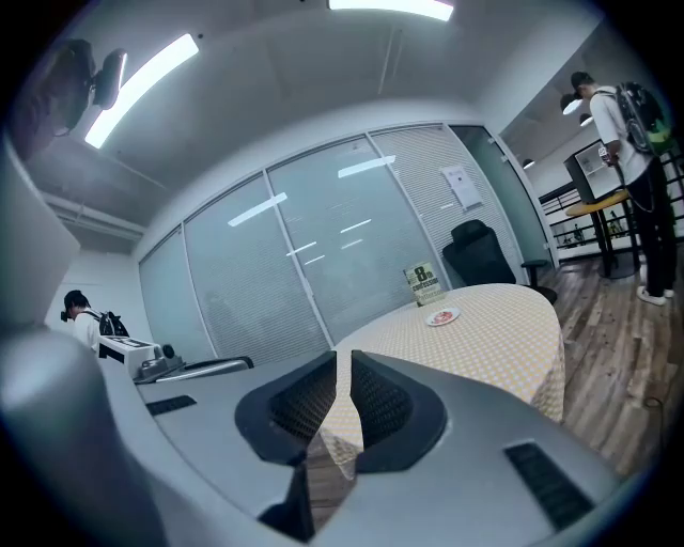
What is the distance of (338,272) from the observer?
125.2 centimetres

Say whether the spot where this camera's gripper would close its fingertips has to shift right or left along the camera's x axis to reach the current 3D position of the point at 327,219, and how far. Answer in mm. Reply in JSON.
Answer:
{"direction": "left", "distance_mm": 125}

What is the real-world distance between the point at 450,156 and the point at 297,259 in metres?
1.916

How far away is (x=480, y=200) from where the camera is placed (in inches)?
50.86

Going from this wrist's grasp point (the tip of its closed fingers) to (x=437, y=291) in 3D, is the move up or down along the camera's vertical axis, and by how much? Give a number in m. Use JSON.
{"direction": "down", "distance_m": 0.054}

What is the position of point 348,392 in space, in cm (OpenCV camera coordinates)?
(1.6, 37.2, 43.5)

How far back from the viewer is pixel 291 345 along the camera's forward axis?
47.51 inches

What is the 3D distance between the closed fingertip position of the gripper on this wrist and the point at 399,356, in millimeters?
528

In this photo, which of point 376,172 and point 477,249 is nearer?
point 477,249

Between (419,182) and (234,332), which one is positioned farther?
(419,182)

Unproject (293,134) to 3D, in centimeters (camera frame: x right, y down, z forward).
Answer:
(-52.7, -145.7, 134.5)

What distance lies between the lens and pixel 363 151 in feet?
4.392

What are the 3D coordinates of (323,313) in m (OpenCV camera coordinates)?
(-0.159, 0.316, 1.229)

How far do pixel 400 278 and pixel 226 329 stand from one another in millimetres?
1573

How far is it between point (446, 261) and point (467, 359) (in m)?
1.120

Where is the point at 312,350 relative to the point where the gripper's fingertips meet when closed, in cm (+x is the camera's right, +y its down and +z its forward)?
(-24.1, 56.9, 109.6)

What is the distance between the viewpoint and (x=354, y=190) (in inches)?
51.30

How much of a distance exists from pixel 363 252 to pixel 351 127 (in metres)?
1.370

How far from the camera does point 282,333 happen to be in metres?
1.214

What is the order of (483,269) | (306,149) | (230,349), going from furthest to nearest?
(306,149), (230,349), (483,269)

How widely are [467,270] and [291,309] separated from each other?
4.773 ft

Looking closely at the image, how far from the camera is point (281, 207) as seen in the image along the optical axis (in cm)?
129.1

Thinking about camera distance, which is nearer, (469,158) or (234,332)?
(234,332)

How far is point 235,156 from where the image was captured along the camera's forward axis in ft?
4.344

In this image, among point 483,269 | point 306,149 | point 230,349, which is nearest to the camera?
point 483,269

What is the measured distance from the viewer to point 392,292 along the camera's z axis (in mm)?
1242

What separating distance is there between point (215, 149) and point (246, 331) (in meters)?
2.075
